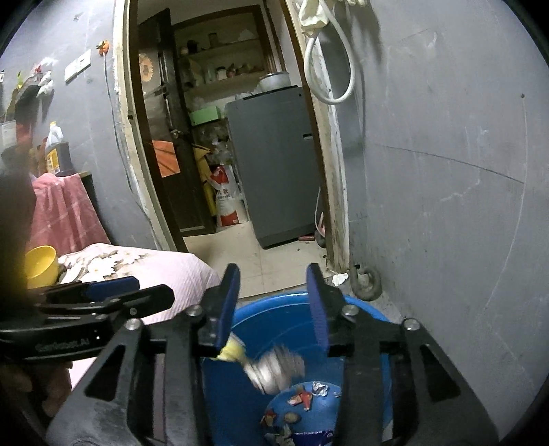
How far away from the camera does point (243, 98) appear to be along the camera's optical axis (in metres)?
0.92

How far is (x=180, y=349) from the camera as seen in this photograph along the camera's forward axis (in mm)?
58

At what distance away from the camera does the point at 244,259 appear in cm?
121.5

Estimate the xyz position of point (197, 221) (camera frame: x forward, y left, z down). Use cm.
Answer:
(160.0, 58.2, 2.9)

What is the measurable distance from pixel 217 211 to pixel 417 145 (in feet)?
4.92

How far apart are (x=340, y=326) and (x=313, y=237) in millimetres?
1189

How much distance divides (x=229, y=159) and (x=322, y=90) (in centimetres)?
112.4

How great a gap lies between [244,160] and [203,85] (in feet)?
3.96

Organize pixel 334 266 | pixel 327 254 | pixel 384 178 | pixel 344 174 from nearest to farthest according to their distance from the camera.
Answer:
pixel 384 178 < pixel 344 174 < pixel 334 266 < pixel 327 254

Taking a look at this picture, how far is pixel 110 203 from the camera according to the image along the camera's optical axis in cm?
66.5

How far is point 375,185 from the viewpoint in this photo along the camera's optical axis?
2.239 ft

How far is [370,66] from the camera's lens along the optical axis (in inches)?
18.25

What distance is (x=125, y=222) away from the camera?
70.3 centimetres

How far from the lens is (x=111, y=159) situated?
0.61m

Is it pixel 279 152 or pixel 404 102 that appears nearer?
pixel 404 102

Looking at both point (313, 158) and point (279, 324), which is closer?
point (279, 324)

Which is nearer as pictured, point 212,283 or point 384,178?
point 212,283

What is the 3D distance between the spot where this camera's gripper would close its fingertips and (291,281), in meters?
0.87

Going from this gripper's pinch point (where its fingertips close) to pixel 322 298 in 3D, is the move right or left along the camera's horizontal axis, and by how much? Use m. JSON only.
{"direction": "right", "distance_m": 0.023}

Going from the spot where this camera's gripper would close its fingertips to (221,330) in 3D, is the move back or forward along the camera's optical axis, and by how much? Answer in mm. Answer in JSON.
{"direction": "back", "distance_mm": 54}

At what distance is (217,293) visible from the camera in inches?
3.75

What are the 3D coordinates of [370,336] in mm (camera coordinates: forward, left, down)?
(63, -37, 44)

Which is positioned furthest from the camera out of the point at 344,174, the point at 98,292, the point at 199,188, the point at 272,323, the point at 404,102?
the point at 199,188

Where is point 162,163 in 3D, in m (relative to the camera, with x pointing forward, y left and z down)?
(1.403, 0.817, -0.409)

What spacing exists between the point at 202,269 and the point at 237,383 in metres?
0.22

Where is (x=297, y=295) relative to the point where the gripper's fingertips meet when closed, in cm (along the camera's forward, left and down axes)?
(18.6, -4.1, 8.6)

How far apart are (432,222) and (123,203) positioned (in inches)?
40.24
